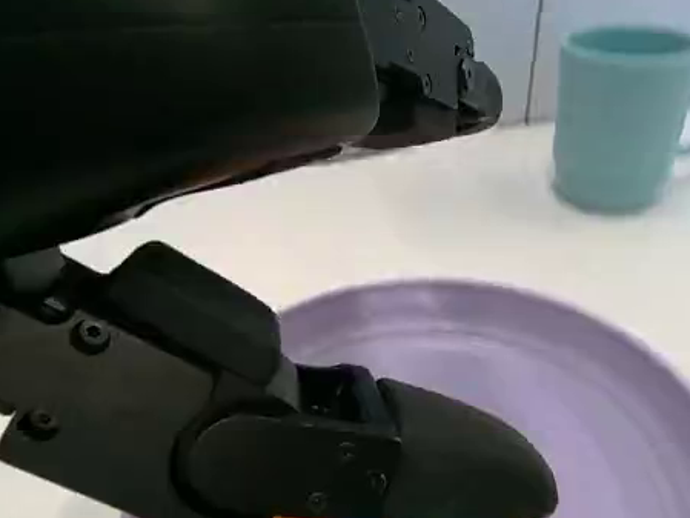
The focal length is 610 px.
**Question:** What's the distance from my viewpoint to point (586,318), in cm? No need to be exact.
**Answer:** 24

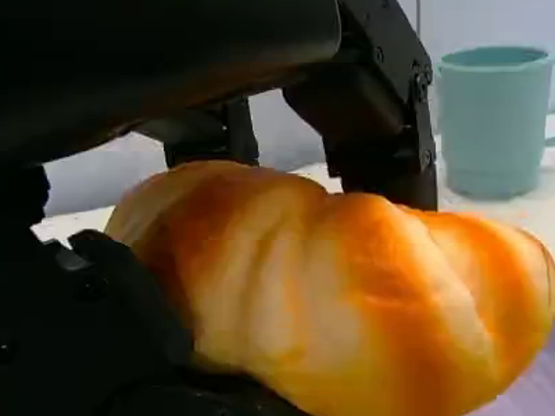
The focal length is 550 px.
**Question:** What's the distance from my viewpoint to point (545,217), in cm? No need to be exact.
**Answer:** 34

